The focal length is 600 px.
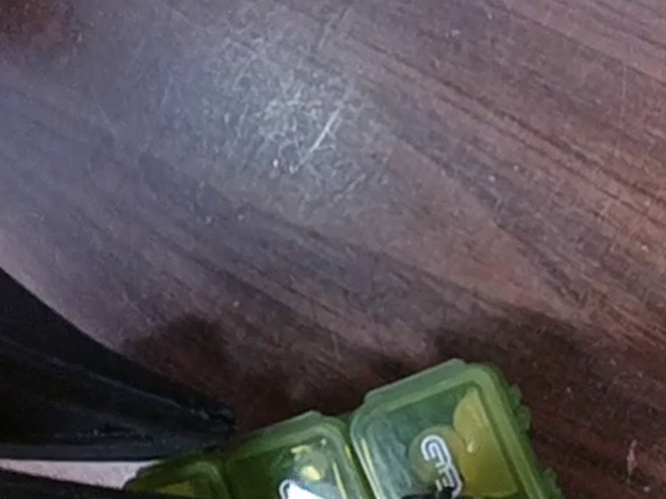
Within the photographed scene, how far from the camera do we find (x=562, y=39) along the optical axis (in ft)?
0.405

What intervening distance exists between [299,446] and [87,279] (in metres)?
0.089

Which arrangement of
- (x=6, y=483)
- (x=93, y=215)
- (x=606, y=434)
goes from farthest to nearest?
(x=93, y=215) → (x=606, y=434) → (x=6, y=483)

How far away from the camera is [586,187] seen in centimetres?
11.8

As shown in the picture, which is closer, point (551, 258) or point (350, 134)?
point (551, 258)

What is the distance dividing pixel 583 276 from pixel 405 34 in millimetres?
70

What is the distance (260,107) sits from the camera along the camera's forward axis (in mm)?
150

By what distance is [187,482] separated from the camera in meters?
0.117

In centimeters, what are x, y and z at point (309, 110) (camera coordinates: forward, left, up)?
(14.4, 0.6, 3.4)

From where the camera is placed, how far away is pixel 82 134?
0.569 ft

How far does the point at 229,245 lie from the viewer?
0.148 m

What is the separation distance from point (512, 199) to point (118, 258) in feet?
0.348

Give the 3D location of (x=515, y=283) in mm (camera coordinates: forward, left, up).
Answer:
(122, -38, -7)

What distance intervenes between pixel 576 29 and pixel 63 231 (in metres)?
0.152

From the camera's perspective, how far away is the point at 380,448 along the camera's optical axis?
104 millimetres

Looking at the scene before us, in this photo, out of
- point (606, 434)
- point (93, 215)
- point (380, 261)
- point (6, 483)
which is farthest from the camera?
point (93, 215)

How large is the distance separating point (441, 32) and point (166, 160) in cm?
8.0

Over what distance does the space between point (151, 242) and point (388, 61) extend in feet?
0.254

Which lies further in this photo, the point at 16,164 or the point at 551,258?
the point at 16,164

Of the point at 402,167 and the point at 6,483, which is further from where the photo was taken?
the point at 402,167

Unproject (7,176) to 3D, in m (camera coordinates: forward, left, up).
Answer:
(0.185, 0.112, 0.022)

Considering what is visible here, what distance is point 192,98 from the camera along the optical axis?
0.521 ft

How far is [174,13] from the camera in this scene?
0.545ft
